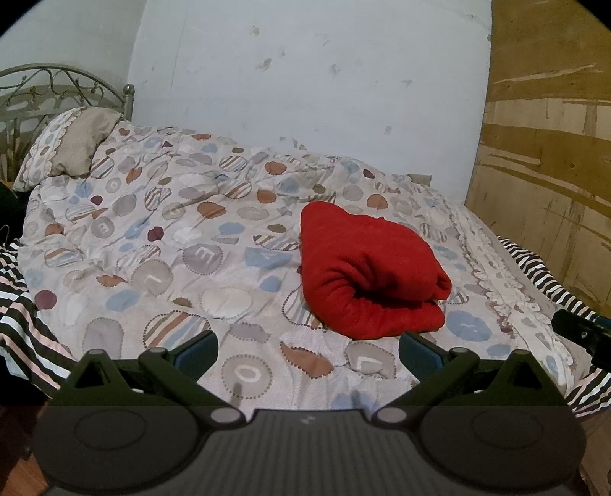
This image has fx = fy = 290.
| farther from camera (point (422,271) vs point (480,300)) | Point (480,300) |
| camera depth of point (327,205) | 49 cm |
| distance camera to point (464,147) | 149 cm |
